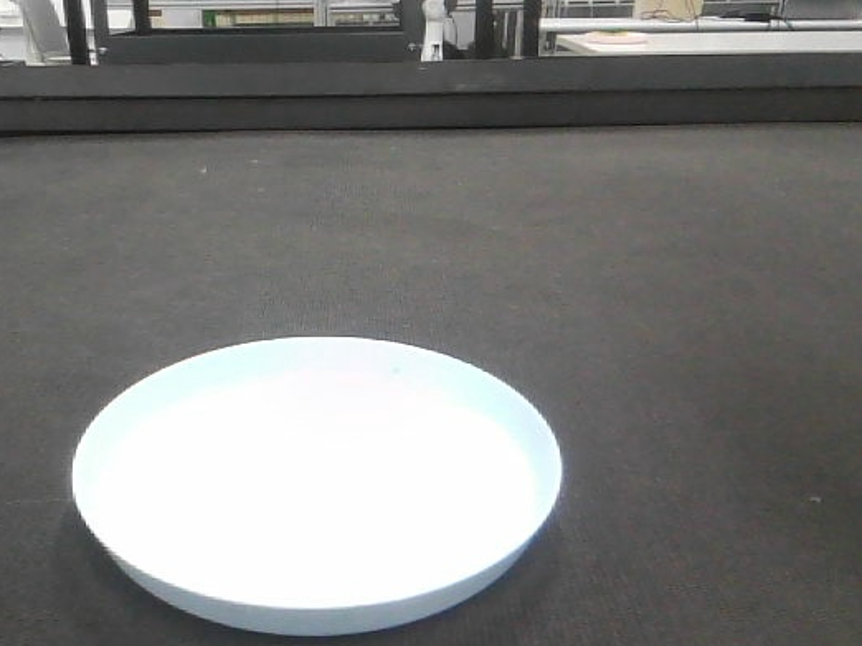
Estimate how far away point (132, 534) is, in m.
0.295
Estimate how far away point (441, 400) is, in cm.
37.5
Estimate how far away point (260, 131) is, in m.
1.010
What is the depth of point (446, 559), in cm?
27.8
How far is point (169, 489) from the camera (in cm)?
31.7
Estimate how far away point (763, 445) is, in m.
0.347
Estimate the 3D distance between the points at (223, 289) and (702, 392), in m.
0.290
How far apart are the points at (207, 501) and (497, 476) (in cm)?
11.5
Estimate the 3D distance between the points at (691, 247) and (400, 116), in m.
0.498
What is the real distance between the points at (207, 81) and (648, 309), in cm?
69.1
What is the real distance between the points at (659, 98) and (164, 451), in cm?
85.6
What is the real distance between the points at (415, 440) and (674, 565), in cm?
11.4
